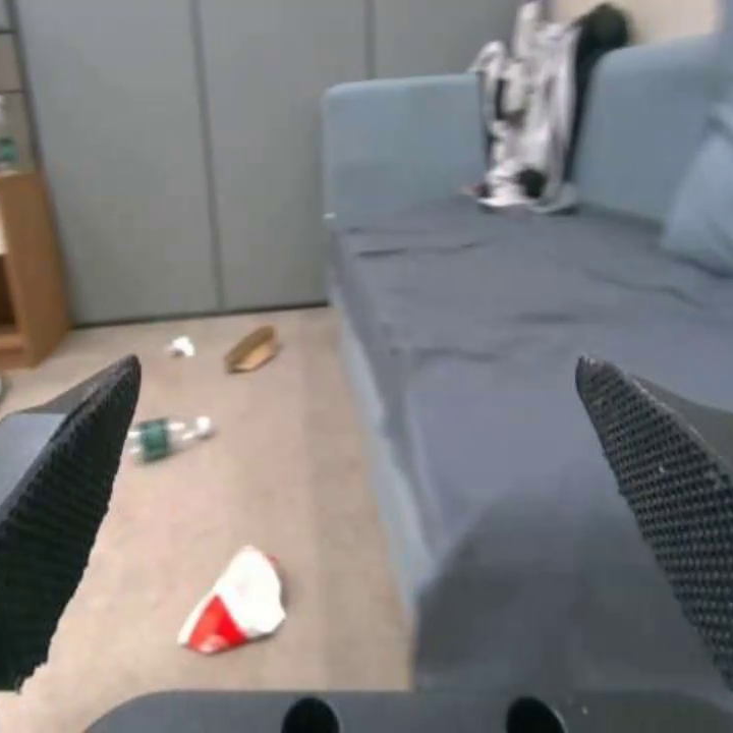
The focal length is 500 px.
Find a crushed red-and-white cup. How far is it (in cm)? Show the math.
Pixel: (239, 612)
Edges: (211, 590), (269, 635)
Apparent size = √((269 − 211)² + (635 − 590)²) = 73 px
Physical size ≈ 9.4 cm
Depth = focal length × physical size / apparent size = 500 × 9.4 / 73 = 64.4 cm
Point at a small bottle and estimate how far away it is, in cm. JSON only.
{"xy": [155, 439], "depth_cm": 103.1}
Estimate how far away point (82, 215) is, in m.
1.62
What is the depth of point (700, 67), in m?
0.86
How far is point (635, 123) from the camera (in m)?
1.02
